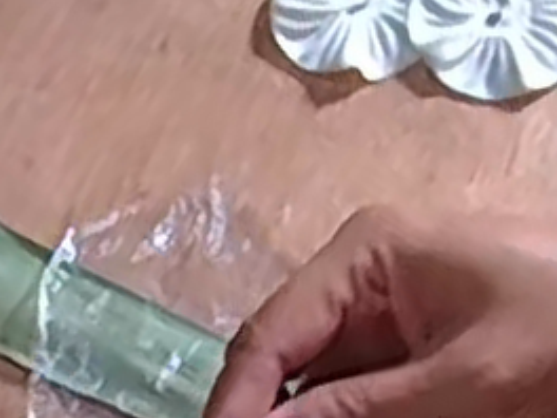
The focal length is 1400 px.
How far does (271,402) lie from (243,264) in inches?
10.57

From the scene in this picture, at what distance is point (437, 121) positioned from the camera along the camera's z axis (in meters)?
0.639

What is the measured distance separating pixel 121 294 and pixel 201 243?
0.136 feet

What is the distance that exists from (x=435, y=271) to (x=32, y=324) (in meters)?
0.295

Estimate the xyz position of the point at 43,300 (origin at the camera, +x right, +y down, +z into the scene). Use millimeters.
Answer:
(-100, 40, 612)

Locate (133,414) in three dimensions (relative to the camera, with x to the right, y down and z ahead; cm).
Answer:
(-5.9, 8.5, 58.1)

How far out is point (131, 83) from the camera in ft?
2.190

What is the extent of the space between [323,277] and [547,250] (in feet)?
0.189

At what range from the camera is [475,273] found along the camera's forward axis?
13.76 inches

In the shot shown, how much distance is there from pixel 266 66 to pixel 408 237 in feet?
1.017

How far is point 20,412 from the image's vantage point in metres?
0.591

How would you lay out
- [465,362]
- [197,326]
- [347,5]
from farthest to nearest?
[347,5]
[197,326]
[465,362]

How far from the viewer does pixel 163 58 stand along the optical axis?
0.672 m

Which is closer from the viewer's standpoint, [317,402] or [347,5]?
[317,402]

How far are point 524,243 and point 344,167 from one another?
0.919ft

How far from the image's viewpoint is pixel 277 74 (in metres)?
0.657

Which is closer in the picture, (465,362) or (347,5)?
(465,362)

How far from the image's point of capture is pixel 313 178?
0.631m

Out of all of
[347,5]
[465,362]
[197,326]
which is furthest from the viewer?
[347,5]

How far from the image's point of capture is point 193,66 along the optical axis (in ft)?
2.188

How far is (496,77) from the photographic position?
643 millimetres

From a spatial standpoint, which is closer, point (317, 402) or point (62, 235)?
point (317, 402)

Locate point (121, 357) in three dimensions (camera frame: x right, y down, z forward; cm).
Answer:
(-6.6, 6.3, 59.7)
